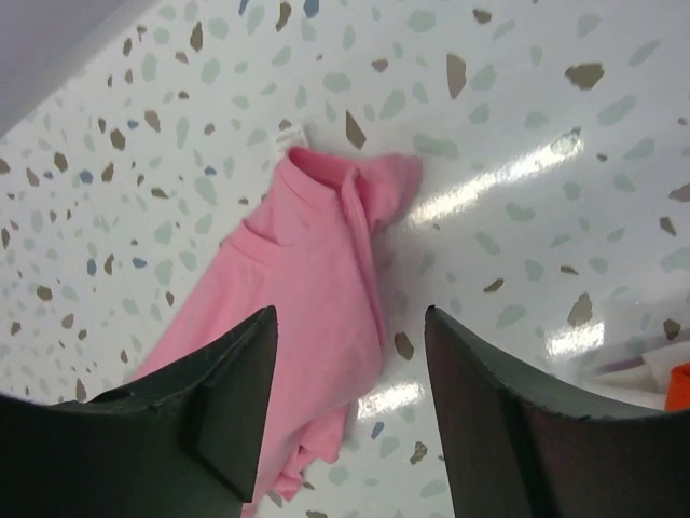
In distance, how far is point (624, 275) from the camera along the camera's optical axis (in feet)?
0.828

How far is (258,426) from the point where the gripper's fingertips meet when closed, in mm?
48

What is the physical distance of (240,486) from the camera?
4.12 inches

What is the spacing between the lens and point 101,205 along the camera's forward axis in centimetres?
37.0

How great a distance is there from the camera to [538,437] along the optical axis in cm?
6.0

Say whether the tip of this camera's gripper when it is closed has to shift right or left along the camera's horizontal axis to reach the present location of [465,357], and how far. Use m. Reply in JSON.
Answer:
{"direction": "right", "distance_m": 0.027}

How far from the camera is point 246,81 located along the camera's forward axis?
0.311 m

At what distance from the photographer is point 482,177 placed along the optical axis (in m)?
0.270

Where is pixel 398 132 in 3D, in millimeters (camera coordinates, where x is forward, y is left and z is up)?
(282, -30, 89)

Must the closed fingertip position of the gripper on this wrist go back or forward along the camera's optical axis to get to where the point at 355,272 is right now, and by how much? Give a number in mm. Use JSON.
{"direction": "forward", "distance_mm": 133}

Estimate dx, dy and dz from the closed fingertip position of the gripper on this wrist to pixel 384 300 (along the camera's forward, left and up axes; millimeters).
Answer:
(153, -23, -7)

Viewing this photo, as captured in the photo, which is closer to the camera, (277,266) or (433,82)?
(433,82)

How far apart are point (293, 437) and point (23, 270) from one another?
319mm

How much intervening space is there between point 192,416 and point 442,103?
0.252 m

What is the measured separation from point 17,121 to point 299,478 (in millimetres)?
409

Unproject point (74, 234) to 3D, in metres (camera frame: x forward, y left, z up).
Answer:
(0.386, 0.256, 0.028)

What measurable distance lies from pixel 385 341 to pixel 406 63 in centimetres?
18.7

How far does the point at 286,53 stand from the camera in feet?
0.980

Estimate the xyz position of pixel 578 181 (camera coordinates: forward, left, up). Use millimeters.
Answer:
(253, -135, 50)

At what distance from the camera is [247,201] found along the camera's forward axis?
12.79 inches

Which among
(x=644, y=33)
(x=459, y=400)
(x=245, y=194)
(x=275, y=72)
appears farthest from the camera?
(x=245, y=194)

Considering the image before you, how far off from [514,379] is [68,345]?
0.453m

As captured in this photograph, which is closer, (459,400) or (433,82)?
(459,400)

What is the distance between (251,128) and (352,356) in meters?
0.183

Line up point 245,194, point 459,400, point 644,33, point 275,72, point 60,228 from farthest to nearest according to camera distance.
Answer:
point 60,228
point 245,194
point 275,72
point 644,33
point 459,400

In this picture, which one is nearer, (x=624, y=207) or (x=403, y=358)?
(x=624, y=207)

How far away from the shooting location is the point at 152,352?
0.371 metres
